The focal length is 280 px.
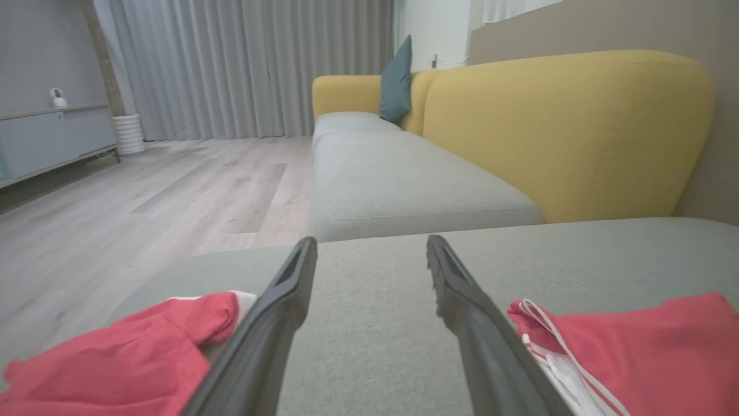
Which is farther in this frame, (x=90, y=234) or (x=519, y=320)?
(x=90, y=234)

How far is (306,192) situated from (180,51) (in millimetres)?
2745

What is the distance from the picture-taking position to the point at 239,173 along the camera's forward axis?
2083 mm

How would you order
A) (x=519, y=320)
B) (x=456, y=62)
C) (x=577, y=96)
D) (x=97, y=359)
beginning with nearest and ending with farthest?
1. (x=97, y=359)
2. (x=519, y=320)
3. (x=577, y=96)
4. (x=456, y=62)

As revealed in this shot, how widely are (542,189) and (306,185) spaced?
1.418 m

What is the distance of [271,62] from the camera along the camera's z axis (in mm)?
3225

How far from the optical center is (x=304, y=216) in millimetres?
1407

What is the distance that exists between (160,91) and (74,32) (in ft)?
2.993

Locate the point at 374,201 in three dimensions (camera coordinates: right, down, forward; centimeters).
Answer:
(1.2, -4.3, 64.5)

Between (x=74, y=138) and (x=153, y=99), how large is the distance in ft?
5.053

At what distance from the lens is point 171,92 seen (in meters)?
3.172

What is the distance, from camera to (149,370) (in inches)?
7.86

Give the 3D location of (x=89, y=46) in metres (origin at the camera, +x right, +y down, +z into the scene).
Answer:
(-2.479, -1.540, 2.320)

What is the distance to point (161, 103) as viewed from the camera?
3.204 metres

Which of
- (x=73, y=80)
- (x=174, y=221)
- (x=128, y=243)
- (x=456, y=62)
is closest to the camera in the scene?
(x=128, y=243)

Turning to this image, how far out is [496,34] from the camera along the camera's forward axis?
1387 millimetres

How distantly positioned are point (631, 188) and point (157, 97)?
420.0 centimetres

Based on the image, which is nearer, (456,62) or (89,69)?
(456,62)

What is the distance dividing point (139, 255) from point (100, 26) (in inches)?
106.21

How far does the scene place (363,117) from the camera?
2133mm

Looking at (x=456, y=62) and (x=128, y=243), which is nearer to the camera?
(x=128, y=243)

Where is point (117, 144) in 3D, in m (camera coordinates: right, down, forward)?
(-2.198, -0.667, 2.367)

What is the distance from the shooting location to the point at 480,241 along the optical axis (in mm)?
429
